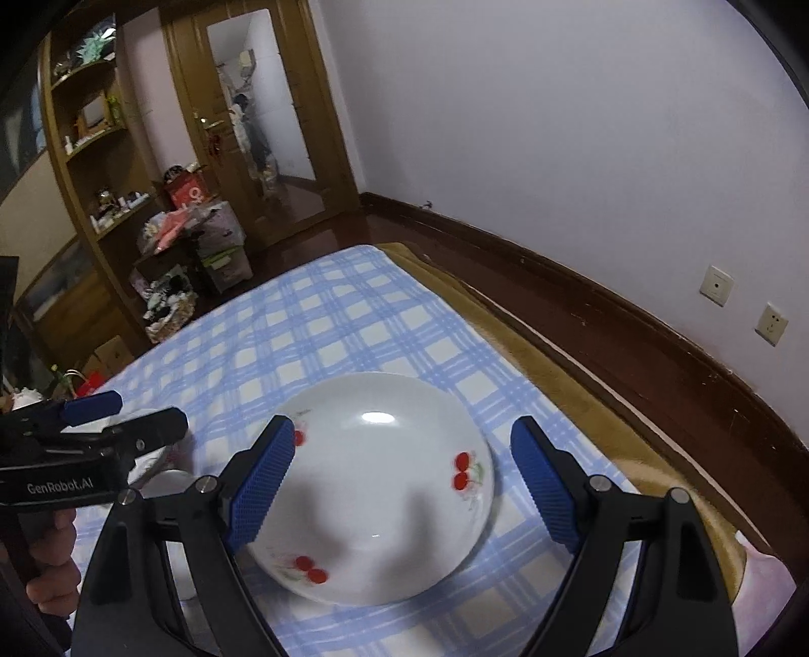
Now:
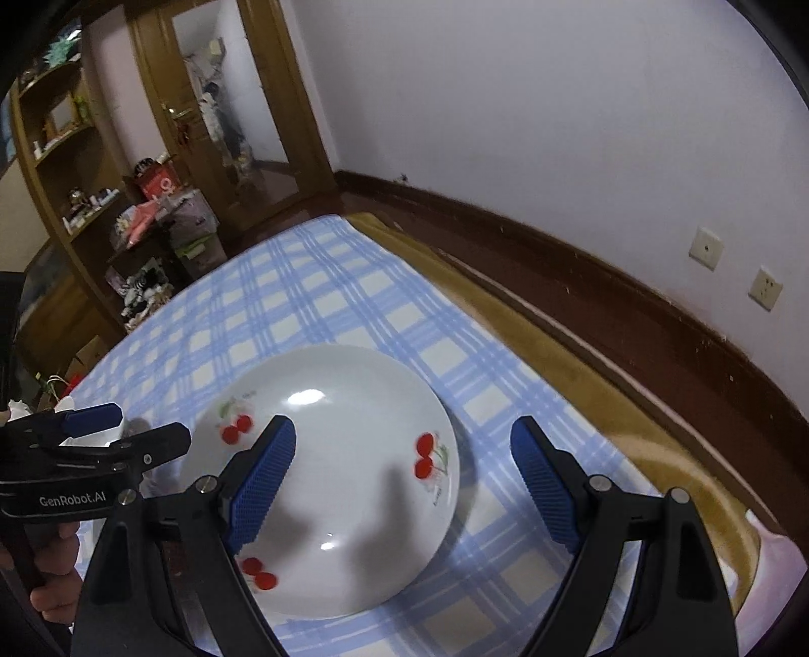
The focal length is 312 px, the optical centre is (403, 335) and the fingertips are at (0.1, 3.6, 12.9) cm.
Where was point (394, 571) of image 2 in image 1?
[430, 567]
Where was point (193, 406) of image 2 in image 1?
[240, 418]
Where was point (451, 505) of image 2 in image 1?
[485, 511]
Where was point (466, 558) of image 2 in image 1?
[493, 556]
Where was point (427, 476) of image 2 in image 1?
[464, 487]
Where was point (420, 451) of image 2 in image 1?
[459, 467]
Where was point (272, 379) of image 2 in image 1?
[325, 400]
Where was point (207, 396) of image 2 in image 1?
[255, 411]
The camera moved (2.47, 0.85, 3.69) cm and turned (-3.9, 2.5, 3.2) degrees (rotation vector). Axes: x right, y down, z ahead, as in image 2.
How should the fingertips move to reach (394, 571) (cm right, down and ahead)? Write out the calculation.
In image 1: (430, 567)
Lens distortion: too large to triangulate
Depth ≈ 12.5 cm
Right of the camera ≈ -0.5 cm
Down from the camera ≈ 12.0 cm
From the fingertips = (right, down, depth) - fingertips = (-0.5, 12.0, 12.5) - (0.1, 3.6, 12.9) = (-0.6, 8.4, -0.4) cm
Between the fingers? no
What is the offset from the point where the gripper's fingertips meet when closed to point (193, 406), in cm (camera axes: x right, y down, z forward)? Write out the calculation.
In image 1: (240, 418)
Lens distortion: too large to triangulate
Depth ≈ 23.8 cm
Right of the camera ≈ -19.7 cm
Down from the camera ≈ 6.6 cm
From the fingertips = (right, down, depth) - fingertips = (-19.7, 6.6, 23.8) - (0.1, 3.6, 12.9) = (-19.8, 3.0, 10.9) cm
Between the fingers? no
